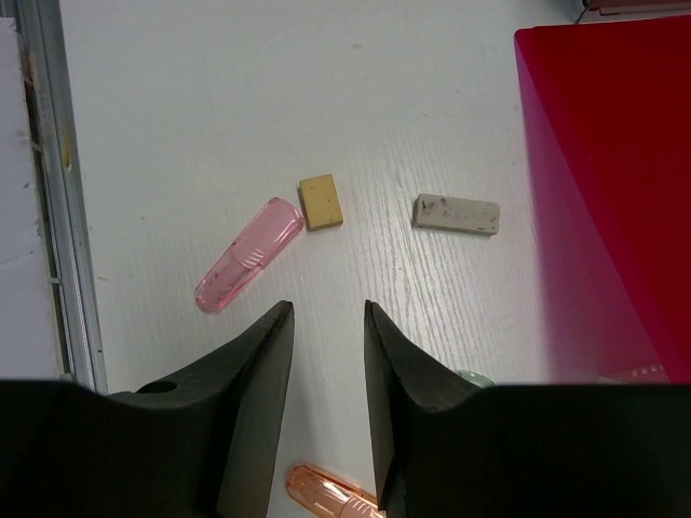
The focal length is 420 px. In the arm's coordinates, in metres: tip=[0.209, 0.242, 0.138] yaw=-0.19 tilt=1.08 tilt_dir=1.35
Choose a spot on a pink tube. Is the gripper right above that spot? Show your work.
Pink tube: at (248, 255)
Going straight down, the gripper lands at: (325, 327)
Error right in the picture: about -0.048 m
Error up in the picture: about 0.045 m
Picture right, in the arm's axes = (cos(yaw), sin(yaw)) = (cos(-0.19), sin(-0.19)) = (0.982, -0.189)
Picture up, in the arm's axes = (-sin(yaw), cos(yaw)) = (0.189, 0.982)
Move = error right * picture right + error up * picture up = -0.048 * (0.982, -0.189) + 0.045 * (0.189, 0.982) = (-0.039, 0.053) m
Goal = tip + move = (0.209, 0.242) + (-0.039, 0.053) = (0.170, 0.295) m
Distance to move = sqrt((-0.039)^2 + 0.053^2) = 0.066 m
Lined up (within 0.02 m)? 0.066 >= 0.02, so no
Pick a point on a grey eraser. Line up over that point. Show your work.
Grey eraser: at (456, 213)
Going straight down, the gripper lands at: (325, 327)
Error right in the picture: about 0.084 m
Error up in the picture: about 0.074 m
Picture right, in the arm's axes = (cos(yaw), sin(yaw)) = (cos(-0.19), sin(-0.19)) = (0.982, -0.189)
Picture up, in the arm's axes = (-sin(yaw), cos(yaw)) = (0.189, 0.982)
Move = error right * picture right + error up * picture up = 0.084 * (0.982, -0.189) + 0.074 * (0.189, 0.982) = (0.096, 0.057) m
Goal = tip + move = (0.209, 0.242) + (0.096, 0.057) = (0.305, 0.299) m
Distance to move = sqrt(0.096^2 + 0.057^2) = 0.112 m
Lined up before the move (within 0.02 m)? 0.112 >= 0.02, so no
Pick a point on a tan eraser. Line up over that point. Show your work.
Tan eraser: at (322, 201)
Going straight down, the gripper lands at: (325, 327)
Error right in the picture: about -0.003 m
Error up in the picture: about 0.080 m
Picture right, in the arm's axes = (cos(yaw), sin(yaw)) = (cos(-0.19), sin(-0.19)) = (0.982, -0.189)
Picture up, in the arm's axes = (-sin(yaw), cos(yaw)) = (0.189, 0.982)
Move = error right * picture right + error up * picture up = -0.003 * (0.982, -0.189) + 0.080 * (0.189, 0.982) = (0.012, 0.079) m
Goal = tip + move = (0.209, 0.242) + (0.012, 0.079) = (0.221, 0.321) m
Distance to move = sqrt(0.012^2 + 0.079^2) = 0.080 m
Lined up before the move (within 0.02 m)? 0.080 >= 0.02, so no
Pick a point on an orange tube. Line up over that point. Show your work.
Orange tube: at (324, 491)
Going straight down, the gripper lands at: (325, 327)
Error right in the picture: about 0.001 m
Error up in the picture: about -0.097 m
Picture right, in the arm's axes = (cos(yaw), sin(yaw)) = (cos(-0.19), sin(-0.19)) = (0.982, -0.189)
Picture up, in the arm's axes = (-sin(yaw), cos(yaw)) = (0.189, 0.982)
Move = error right * picture right + error up * picture up = 0.001 * (0.982, -0.189) + (-0.097) * (0.189, 0.982) = (-0.017, -0.095) m
Goal = tip + move = (0.209, 0.242) + (-0.017, -0.095) = (0.192, 0.147) m
Distance to move = sqrt((-0.017)^2 + (-0.095)^2) = 0.097 m
Lined up before the move (within 0.02 m)? 0.097 >= 0.02, so no
